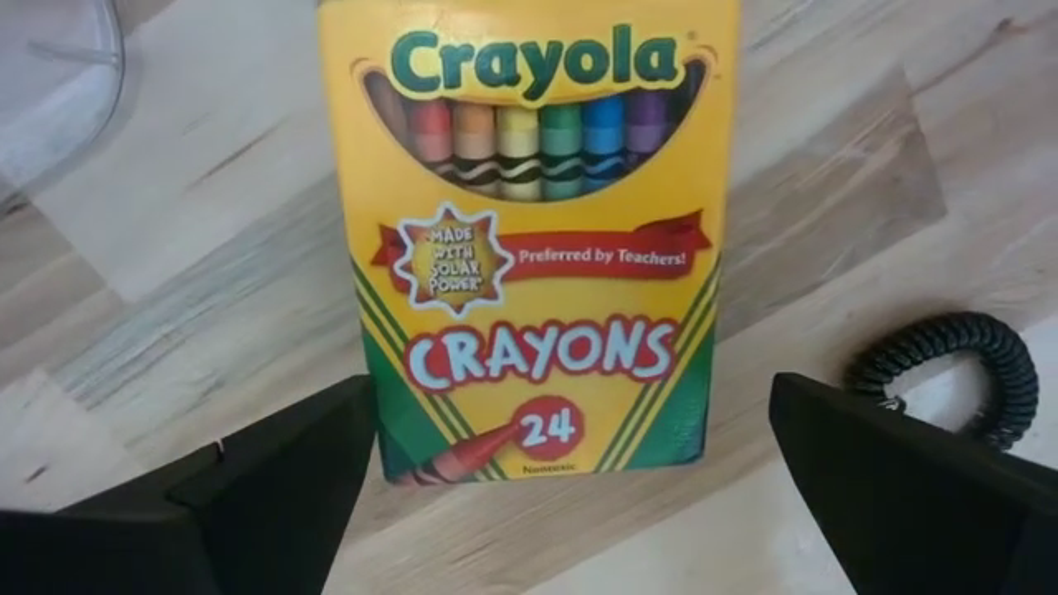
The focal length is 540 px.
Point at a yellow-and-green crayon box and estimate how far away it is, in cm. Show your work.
Position in the image: (531, 114)
Edges: (349, 242), (721, 242)
Span in the image = 721 − 349 = 372 px
Actual span ≈ 7.0 cm
Depth = focal length × actual span ÷ span in the image = 540 × 7.0 ÷ 372 = 10.2 cm
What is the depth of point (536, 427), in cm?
11.3
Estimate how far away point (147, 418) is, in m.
0.138
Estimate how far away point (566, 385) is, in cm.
11.0
